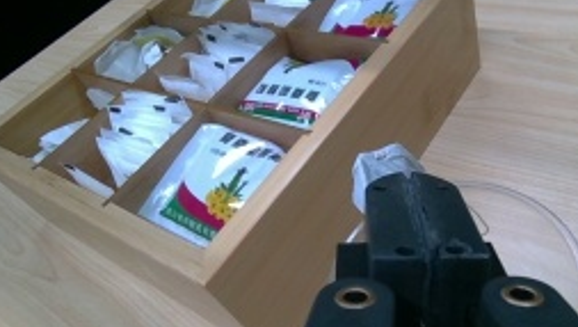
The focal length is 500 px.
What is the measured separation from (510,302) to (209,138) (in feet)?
0.677

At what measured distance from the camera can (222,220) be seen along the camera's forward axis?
219 millimetres

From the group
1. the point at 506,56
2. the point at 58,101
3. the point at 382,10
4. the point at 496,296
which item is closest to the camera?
the point at 496,296

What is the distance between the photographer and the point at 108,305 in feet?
0.984

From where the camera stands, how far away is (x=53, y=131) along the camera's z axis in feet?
1.125

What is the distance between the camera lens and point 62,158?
0.290 meters

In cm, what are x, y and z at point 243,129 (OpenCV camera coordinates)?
(-2.2, -1.7, 25.6)

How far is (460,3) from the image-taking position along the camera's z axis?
280mm

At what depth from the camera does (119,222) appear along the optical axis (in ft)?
0.743

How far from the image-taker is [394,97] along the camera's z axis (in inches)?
9.84

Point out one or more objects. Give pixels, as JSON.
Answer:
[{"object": "packet", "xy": [380, 165]}]

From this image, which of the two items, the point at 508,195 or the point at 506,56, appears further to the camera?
the point at 506,56

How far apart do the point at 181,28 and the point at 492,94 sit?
0.218 m

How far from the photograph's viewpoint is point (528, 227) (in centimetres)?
23.2

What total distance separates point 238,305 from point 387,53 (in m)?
0.137

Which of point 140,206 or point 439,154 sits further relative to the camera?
point 439,154

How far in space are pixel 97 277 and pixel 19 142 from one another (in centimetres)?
10.1

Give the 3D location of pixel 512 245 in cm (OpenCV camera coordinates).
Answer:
(10.9, 4.0, 22.9)
